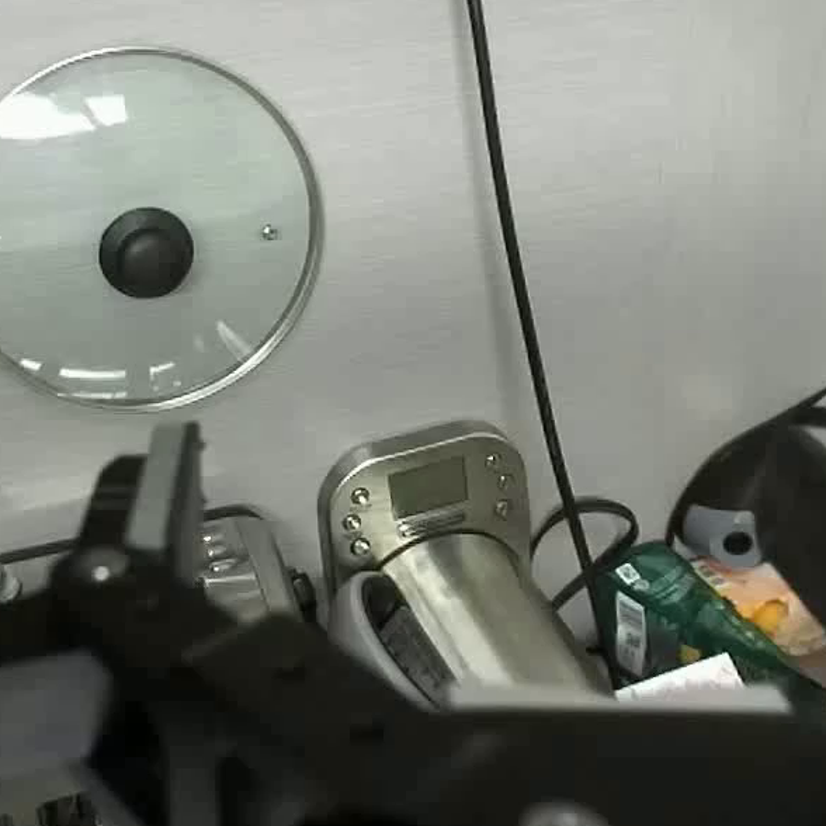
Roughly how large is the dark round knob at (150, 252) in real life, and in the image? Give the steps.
True span ≈ 6.0 cm
Edges: (99, 252), (193, 252)
Span in the image = 193 − 99 = 94 px
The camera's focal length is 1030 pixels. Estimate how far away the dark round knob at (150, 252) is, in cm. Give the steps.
Depth = focal length × true span ÷ span in the image = 1030 × 6.0 ÷ 94 = 65.7 cm
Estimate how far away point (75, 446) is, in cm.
72.1
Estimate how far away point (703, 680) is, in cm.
77.2
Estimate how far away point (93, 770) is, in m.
0.117
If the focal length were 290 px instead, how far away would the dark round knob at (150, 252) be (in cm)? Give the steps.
Depth = focal length × true span ÷ span in the image = 290 × 6.0 ÷ 94 = 18.5 cm
